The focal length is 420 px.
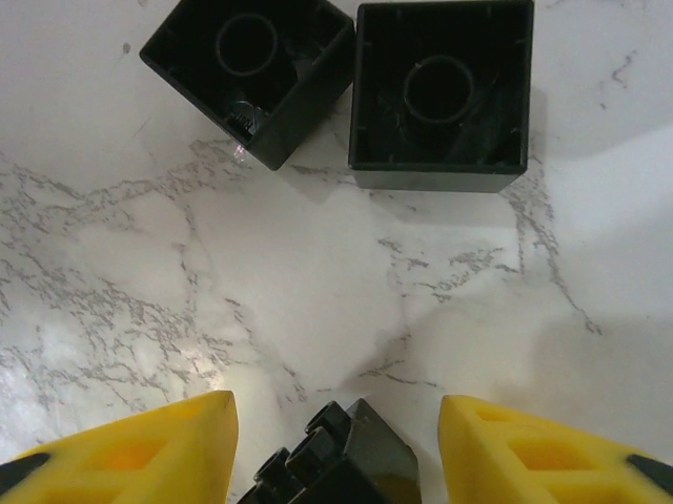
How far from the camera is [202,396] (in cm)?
8.8

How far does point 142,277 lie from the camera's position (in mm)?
106

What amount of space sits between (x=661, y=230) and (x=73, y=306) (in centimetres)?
14.4

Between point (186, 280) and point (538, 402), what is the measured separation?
8.8cm

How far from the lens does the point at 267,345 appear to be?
101 mm

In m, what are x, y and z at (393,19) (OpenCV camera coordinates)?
(0.011, -0.044, 0.077)

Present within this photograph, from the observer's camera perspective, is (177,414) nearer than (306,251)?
Yes

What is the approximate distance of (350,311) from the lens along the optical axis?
99 mm

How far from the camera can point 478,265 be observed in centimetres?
9.5

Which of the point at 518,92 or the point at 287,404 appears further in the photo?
the point at 287,404

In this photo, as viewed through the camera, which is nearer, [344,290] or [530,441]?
[530,441]

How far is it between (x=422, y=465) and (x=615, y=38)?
4.21 inches

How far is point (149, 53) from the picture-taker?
8.3 cm

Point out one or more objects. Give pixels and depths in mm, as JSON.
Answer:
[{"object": "black brick", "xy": [337, 467], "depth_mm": 67}]

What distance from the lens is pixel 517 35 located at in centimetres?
7.3

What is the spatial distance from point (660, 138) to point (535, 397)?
64mm

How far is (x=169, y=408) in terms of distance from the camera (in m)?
0.08

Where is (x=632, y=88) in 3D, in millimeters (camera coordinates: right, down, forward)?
(66, -37, 92)
